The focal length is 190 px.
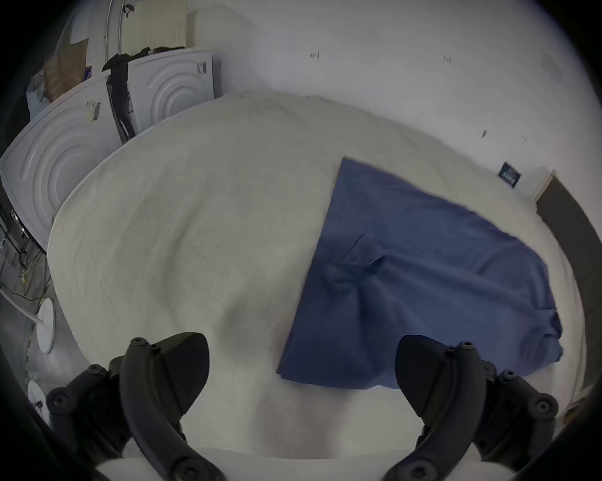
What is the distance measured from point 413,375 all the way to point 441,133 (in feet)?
3.681

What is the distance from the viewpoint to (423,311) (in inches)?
6.18

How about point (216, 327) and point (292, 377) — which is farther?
point (216, 327)

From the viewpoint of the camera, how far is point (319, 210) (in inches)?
9.26

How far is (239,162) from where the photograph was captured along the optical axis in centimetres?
29.4

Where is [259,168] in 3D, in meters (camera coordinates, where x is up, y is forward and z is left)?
(0.116, 0.285, 0.067)

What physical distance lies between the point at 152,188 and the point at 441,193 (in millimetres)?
544

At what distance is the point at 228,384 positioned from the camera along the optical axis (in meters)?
0.113

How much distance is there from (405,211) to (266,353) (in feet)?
0.851

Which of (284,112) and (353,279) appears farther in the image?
(284,112)

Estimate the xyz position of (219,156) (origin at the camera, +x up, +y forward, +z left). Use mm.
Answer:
(155, 306, 151)

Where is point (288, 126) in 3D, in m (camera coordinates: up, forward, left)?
(0.288, 0.417, 0.033)

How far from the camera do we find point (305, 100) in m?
0.690

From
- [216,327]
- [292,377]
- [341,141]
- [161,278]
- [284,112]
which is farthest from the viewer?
[284,112]

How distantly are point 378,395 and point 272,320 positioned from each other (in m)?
0.114

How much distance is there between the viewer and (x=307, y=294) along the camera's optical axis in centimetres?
16.6

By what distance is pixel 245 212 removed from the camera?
8.83 inches

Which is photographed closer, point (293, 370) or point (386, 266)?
point (293, 370)

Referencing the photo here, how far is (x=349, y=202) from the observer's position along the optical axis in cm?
24.8

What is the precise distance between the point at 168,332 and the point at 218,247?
0.334 ft

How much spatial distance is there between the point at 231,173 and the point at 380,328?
0.290m

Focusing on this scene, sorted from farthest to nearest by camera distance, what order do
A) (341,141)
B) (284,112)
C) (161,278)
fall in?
1. (284,112)
2. (341,141)
3. (161,278)

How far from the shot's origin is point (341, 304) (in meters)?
0.161
